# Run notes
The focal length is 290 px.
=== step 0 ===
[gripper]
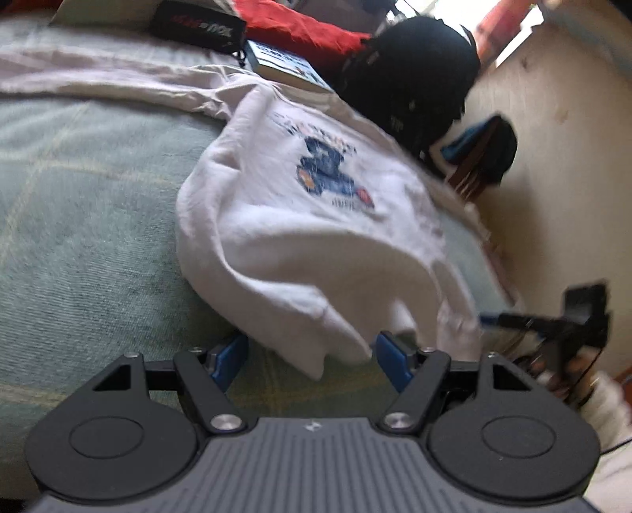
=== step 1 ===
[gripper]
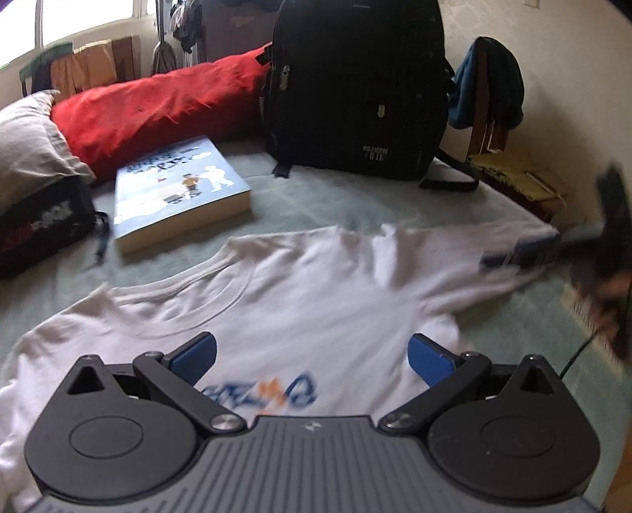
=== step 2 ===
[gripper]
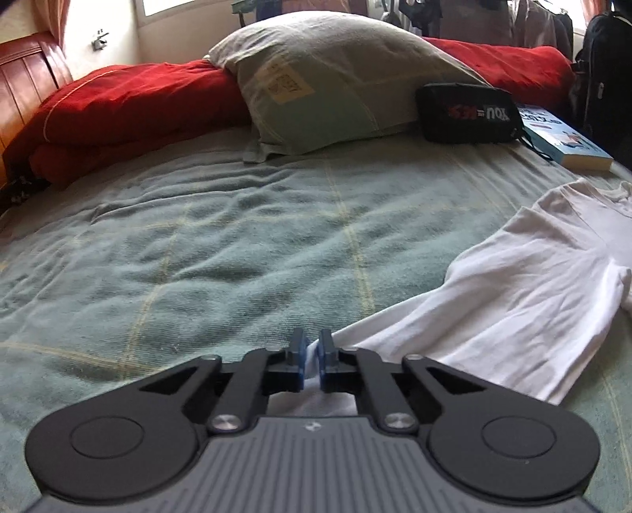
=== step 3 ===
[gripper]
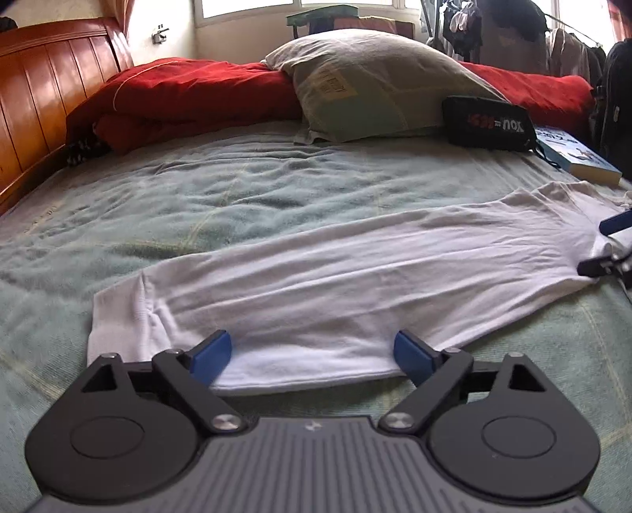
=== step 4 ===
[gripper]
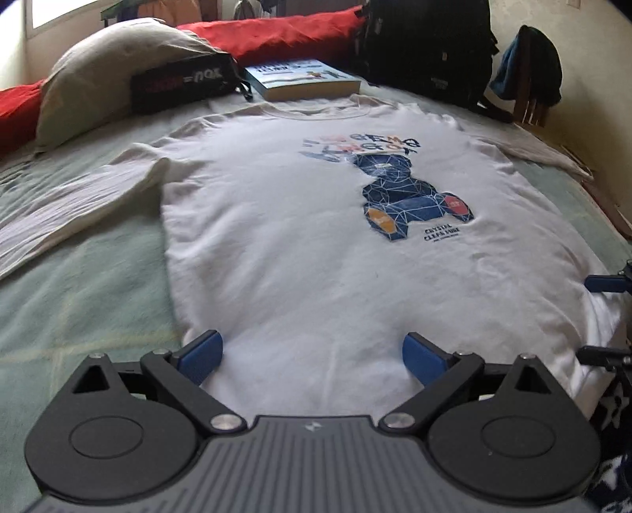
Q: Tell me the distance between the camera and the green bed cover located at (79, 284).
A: about 16.2 centimeters
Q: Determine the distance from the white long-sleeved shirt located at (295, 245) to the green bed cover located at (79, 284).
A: about 16.2 centimeters
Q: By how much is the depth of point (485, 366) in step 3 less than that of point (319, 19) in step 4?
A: 62.4 centimeters
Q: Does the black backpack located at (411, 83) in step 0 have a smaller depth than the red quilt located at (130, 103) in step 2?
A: no
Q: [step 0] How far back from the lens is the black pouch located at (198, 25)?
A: about 40.7 centimeters
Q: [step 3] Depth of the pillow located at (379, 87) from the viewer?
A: about 42.5 centimeters
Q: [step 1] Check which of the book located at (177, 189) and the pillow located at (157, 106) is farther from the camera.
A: the pillow
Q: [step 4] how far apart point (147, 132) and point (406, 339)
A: about 43.7 centimeters
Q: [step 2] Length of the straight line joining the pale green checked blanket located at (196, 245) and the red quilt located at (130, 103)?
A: about 40.0 centimeters
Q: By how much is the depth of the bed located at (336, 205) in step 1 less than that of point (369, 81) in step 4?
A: 21.3 centimeters
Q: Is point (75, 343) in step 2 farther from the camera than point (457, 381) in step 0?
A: yes
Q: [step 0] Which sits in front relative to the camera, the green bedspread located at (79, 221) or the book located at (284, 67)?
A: the green bedspread
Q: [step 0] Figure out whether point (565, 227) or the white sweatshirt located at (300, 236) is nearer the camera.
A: the white sweatshirt located at (300, 236)
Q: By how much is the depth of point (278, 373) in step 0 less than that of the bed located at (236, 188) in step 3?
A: 15.1 centimeters
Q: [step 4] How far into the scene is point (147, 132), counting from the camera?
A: about 35.9 centimeters
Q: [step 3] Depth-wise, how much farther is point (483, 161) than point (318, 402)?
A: about 24.4 centimeters
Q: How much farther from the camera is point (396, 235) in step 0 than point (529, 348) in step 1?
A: 9.1 centimeters
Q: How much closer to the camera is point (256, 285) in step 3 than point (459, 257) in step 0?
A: 26.8 centimeters
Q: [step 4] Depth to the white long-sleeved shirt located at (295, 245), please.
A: about 19.5 centimeters
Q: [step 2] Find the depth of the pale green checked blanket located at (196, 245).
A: about 24.0 centimeters
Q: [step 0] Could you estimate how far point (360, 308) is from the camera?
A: about 19.0 centimeters
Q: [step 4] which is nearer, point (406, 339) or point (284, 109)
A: point (406, 339)
